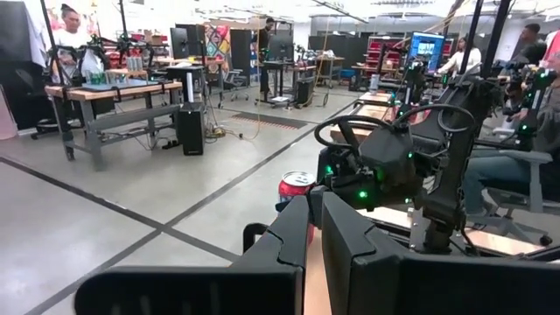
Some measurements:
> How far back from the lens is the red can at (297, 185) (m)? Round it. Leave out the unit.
0.47
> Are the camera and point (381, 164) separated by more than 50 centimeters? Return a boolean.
False
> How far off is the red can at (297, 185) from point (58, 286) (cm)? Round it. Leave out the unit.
188
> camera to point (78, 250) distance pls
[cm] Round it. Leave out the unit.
191
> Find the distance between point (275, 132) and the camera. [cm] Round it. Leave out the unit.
453
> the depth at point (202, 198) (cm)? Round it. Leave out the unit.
263
